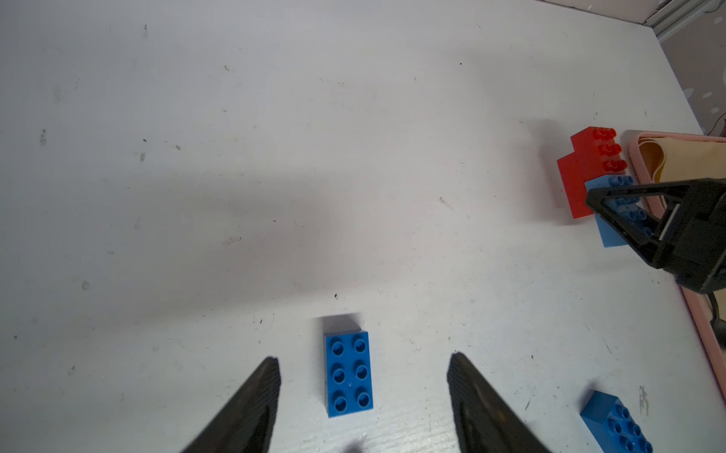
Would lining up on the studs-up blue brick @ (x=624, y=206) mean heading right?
Yes.
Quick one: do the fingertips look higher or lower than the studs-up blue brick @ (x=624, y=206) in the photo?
Lower.
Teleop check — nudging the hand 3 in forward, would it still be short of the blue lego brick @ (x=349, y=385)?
No.
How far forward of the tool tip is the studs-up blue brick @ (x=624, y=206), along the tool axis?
Approximately 15.1 cm.
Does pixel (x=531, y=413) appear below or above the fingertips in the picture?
Below.
